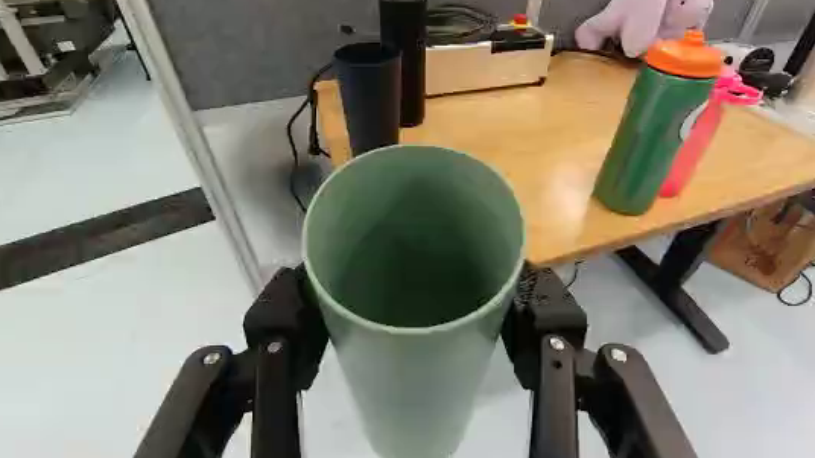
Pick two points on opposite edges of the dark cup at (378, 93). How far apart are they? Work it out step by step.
Actual size ≈ 8.0 cm
Edges: (341, 102), (401, 89)
Size in the image = √((401 - 341)² + (102 - 89)²) = 61 px
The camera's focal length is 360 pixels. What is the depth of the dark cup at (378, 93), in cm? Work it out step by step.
Depth = focal length · actual size / size in the image = 360 · 8.0 / 61 = 47.2 cm
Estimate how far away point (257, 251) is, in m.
1.081
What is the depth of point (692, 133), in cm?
43.6
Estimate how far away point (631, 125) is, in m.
0.417
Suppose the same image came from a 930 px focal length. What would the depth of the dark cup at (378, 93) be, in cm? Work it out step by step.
Depth = focal length · actual size / size in the image = 930 · 8.0 / 61 = 122.0 cm
